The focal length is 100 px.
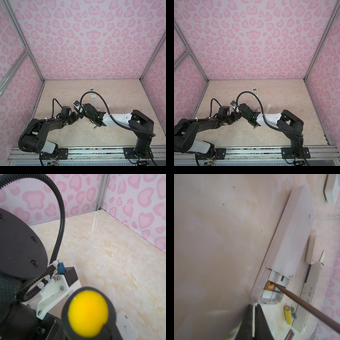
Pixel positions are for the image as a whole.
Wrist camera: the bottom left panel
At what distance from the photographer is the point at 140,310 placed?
0.249 metres

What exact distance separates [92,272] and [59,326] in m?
0.237

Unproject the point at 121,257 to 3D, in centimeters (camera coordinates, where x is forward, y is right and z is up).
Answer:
(35.9, 14.0, -0.2)

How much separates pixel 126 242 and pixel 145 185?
0.808 feet

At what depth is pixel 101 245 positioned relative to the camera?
39.0cm

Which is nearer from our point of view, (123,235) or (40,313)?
(40,313)

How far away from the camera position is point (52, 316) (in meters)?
0.126

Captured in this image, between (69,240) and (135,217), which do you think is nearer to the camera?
(69,240)

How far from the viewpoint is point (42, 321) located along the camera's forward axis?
0.128 metres

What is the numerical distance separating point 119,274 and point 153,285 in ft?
0.358

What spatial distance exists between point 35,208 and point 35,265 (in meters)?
0.474

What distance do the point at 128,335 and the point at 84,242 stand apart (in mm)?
291

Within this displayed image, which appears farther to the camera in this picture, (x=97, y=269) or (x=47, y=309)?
(x=97, y=269)

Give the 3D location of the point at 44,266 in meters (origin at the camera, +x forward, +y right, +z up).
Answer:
(0.082, -0.031, -0.007)

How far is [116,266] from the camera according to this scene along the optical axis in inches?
13.02

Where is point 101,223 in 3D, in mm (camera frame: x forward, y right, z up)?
(494, 94, 155)

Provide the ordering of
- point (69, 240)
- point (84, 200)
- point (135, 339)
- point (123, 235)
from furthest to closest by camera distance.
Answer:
point (84, 200)
point (123, 235)
point (69, 240)
point (135, 339)

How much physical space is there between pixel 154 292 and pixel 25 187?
565 mm

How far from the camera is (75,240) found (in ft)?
1.270

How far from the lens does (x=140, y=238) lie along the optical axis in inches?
18.06

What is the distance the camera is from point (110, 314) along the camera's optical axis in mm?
61

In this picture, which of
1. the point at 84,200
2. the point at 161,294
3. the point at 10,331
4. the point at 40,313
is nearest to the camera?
the point at 10,331

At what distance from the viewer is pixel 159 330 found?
0.738 ft
